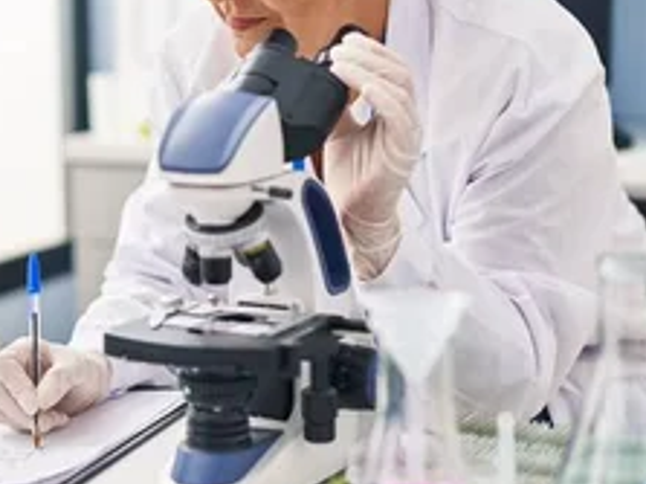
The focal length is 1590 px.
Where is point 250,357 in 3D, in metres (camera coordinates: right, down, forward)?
(-0.05, 0.08, 1.09)

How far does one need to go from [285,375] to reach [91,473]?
0.22m

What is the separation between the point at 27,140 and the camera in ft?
11.7

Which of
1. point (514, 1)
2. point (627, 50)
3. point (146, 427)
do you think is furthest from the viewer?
point (627, 50)

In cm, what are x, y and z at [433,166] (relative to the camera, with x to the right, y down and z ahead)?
(11, -7, 158)

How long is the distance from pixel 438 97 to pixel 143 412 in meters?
0.44

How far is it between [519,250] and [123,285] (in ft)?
1.34

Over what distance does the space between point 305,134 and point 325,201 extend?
7cm

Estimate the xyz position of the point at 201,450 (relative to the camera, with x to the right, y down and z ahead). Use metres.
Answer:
(-0.09, 0.15, 1.14)

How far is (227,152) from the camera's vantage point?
1.05 metres

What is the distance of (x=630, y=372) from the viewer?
912mm

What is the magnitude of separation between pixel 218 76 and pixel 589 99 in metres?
0.39

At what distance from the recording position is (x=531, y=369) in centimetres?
140

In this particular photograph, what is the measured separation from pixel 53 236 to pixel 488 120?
226cm

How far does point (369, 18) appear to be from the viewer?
1679 millimetres

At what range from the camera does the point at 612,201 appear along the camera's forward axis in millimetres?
1604

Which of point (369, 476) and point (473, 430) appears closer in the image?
point (369, 476)

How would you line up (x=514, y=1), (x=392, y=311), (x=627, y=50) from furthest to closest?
(x=627, y=50)
(x=514, y=1)
(x=392, y=311)

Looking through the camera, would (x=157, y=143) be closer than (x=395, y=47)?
Yes

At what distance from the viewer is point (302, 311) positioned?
3.93 feet

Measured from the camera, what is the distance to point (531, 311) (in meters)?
1.43

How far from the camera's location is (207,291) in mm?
1208

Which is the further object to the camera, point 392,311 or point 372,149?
point 372,149
